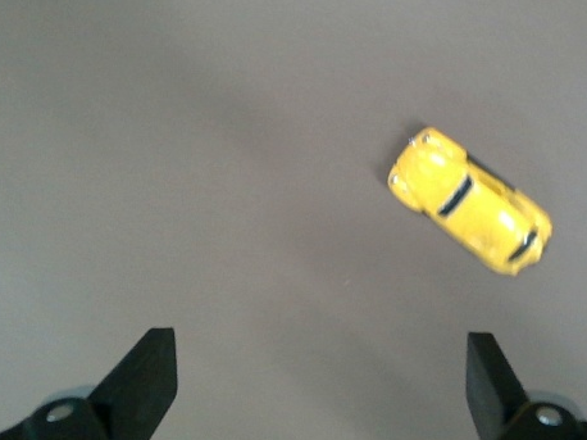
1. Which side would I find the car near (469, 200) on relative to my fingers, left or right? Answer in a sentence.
Relative to the gripper, the car near (469, 200) is on the right.
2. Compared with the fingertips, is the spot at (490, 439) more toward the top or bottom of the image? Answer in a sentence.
The spot at (490, 439) is closer to the bottom edge than the fingertips.
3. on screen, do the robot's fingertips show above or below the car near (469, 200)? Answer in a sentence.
The robot's fingertips appear below the car near (469, 200) in the image.
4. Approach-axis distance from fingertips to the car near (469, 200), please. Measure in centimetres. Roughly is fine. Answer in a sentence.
The forward offset of the car near (469, 200) from the gripper's fingertips along the tool axis is 12 cm.
